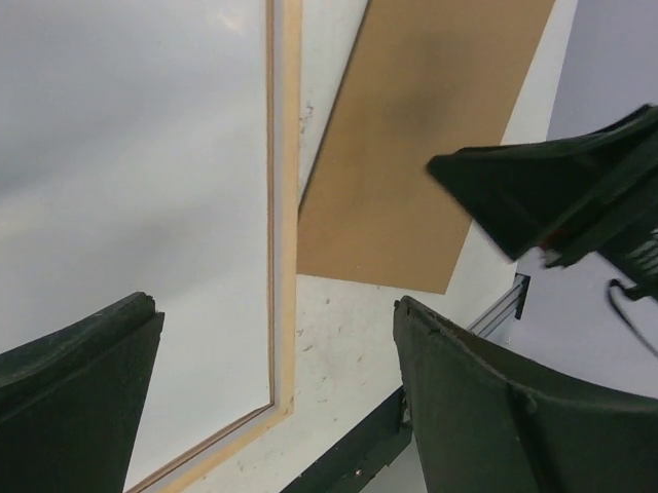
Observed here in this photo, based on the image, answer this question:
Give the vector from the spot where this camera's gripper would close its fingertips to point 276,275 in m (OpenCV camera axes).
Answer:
(-0.021, 0.003, 0.179)

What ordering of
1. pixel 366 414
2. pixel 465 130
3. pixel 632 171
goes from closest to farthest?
pixel 632 171 < pixel 465 130 < pixel 366 414

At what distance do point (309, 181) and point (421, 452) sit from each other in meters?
0.23

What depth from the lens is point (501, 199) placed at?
0.881 feet

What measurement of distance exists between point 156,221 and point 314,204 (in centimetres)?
12.9

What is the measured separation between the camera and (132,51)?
0.20 metres

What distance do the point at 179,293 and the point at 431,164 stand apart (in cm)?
17.5

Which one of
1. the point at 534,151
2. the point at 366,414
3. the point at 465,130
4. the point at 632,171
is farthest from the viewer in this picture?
the point at 366,414

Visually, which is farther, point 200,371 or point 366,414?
point 366,414

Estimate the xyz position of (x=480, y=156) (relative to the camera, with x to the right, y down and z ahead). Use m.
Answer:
(0.089, -0.053, 0.272)

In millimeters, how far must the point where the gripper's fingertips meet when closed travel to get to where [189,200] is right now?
129

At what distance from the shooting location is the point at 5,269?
18.8 centimetres

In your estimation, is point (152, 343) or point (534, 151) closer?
point (152, 343)

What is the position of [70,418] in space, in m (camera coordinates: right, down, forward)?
(-0.053, 0.036, 0.086)

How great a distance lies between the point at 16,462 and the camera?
2.71 inches

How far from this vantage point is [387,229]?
0.43m

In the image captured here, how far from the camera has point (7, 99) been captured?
6.69 inches

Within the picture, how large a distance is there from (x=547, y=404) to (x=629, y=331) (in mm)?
835

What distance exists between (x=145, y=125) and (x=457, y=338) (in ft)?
0.61

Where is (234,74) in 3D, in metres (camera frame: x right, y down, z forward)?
(-0.054, -0.098, 0.250)

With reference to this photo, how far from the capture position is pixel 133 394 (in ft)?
0.40

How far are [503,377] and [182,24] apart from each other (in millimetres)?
217

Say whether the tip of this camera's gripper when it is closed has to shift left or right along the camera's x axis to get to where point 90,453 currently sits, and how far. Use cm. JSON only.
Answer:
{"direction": "left", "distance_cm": 3.5}

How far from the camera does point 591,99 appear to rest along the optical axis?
68.3 cm

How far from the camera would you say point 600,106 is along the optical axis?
26.74 inches

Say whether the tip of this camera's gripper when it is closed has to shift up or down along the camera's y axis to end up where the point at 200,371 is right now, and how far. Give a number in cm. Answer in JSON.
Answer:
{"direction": "down", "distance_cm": 6.7}

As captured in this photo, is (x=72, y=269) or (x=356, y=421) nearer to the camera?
(x=72, y=269)
